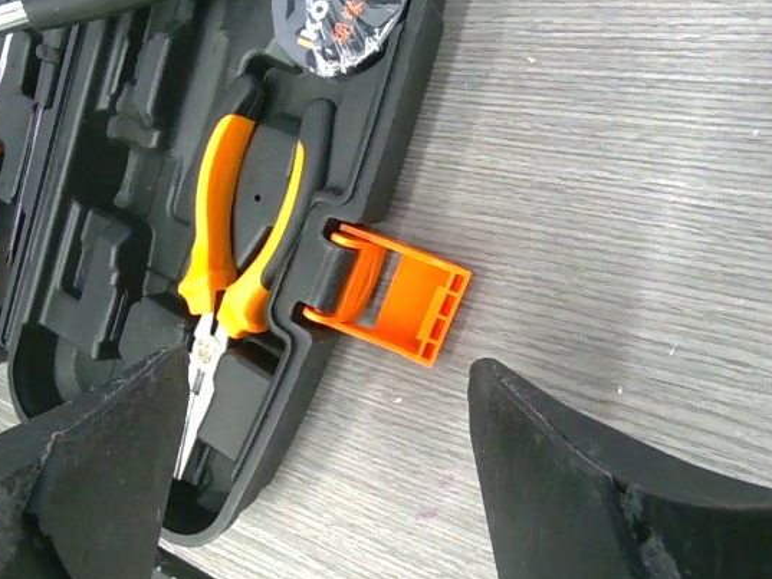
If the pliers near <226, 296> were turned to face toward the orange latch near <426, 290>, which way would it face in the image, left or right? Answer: right
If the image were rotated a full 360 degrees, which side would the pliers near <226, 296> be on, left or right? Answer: left
